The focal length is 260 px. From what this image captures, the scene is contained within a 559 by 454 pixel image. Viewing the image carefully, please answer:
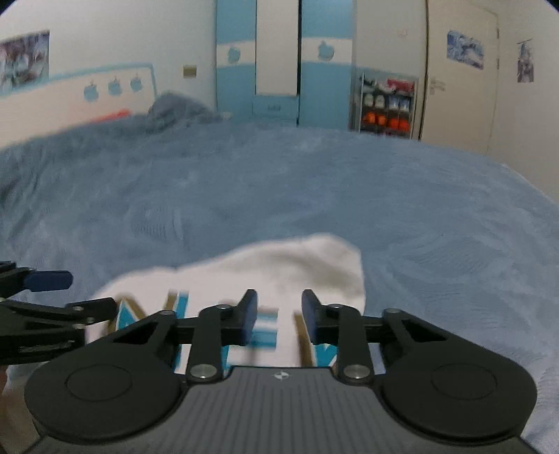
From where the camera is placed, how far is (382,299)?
212 millimetres

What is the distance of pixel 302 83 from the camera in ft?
6.153

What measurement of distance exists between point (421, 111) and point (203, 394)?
273.2cm

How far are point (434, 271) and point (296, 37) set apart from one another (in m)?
2.164

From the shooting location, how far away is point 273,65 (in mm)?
1836

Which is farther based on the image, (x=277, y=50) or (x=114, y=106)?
(x=277, y=50)

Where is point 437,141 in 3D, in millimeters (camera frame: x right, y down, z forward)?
(1560, -930, 2135)

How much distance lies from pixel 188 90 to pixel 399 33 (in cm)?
198.8

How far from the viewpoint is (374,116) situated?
7.138 feet

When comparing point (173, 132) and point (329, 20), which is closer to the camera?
point (173, 132)

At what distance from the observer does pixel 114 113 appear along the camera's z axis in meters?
1.150

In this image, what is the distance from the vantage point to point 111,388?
4.2 centimetres

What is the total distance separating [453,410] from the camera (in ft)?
0.118

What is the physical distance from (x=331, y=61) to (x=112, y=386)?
2.237 meters

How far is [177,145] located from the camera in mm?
877

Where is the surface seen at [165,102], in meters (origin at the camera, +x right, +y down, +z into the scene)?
(-0.581, -0.661, 1.090)

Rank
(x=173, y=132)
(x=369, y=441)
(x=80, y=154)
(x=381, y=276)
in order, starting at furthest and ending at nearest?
(x=173, y=132) → (x=80, y=154) → (x=381, y=276) → (x=369, y=441)

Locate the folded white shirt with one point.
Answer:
(280,272)
